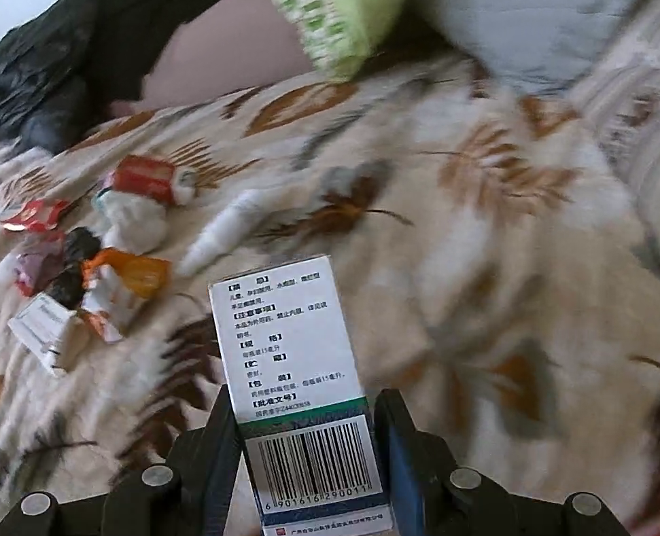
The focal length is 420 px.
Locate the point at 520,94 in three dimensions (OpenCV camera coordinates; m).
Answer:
(0.243, -0.222, 0.459)

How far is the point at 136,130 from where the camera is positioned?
24.05 inches

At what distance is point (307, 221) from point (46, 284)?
0.287m

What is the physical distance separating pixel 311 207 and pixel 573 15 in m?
0.386

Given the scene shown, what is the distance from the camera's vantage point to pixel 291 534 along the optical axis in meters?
0.091

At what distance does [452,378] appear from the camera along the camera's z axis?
229 mm

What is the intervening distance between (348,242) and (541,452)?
8.15 inches

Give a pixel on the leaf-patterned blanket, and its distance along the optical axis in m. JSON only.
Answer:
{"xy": [451, 240], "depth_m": 0.307}

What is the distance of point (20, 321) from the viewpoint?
322 mm

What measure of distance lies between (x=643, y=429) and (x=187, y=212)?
431 mm

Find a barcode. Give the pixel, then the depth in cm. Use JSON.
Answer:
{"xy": [316, 466], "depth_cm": 9.5}

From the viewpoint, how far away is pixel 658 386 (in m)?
0.194

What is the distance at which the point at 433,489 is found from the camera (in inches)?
2.81

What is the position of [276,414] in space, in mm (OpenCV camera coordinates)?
(-13, 37, 100)

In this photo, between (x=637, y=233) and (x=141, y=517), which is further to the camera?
(x=637, y=233)

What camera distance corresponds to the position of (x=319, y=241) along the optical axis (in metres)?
0.334

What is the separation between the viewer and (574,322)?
23.5 centimetres

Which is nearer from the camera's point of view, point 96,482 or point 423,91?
point 96,482

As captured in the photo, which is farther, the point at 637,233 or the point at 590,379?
the point at 637,233

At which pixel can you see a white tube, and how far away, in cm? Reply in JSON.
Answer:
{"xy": [227, 226], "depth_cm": 34.5}
